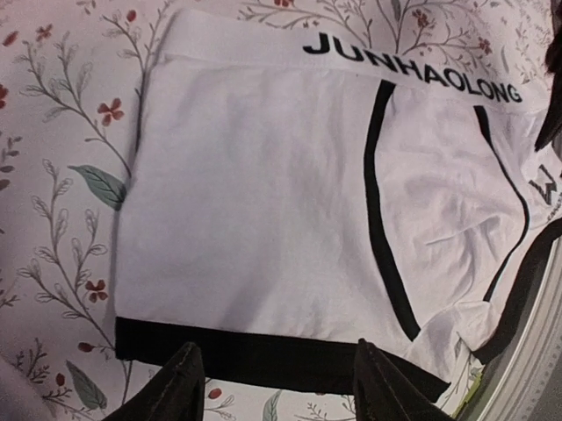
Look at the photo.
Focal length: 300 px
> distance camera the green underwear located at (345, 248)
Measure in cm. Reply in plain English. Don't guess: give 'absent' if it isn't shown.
absent
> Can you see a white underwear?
yep
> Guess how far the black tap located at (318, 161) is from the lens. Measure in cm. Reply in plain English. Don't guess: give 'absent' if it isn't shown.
absent
